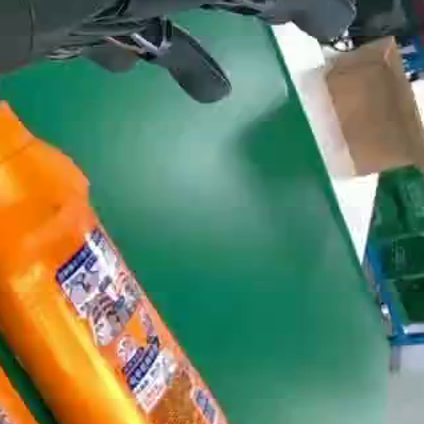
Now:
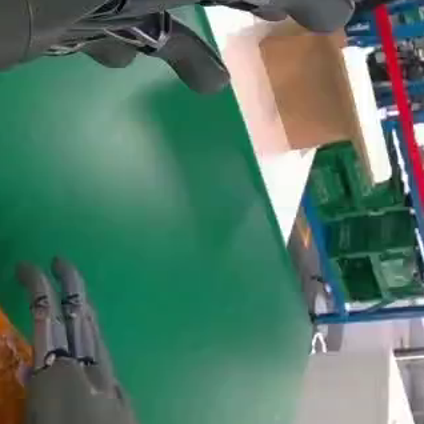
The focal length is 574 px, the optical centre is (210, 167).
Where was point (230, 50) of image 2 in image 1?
[304, 87]
